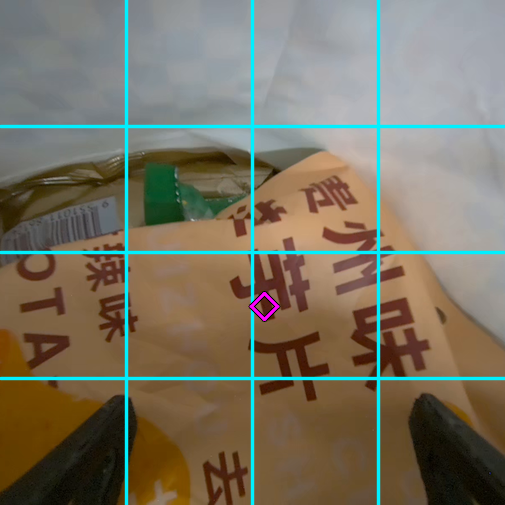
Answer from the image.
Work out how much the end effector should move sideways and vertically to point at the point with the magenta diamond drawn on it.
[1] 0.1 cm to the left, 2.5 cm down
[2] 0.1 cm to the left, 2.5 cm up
2
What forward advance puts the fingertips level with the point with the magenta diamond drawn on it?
2.3 cm
